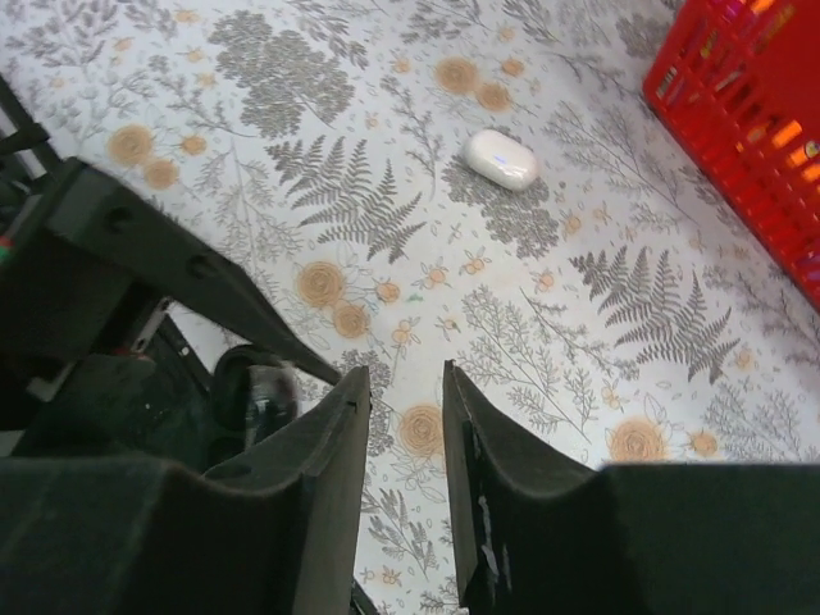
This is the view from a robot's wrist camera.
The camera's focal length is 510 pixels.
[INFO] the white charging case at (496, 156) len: 2.6 inches
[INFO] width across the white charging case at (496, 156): 1.5 inches
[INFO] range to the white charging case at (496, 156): 16.9 inches
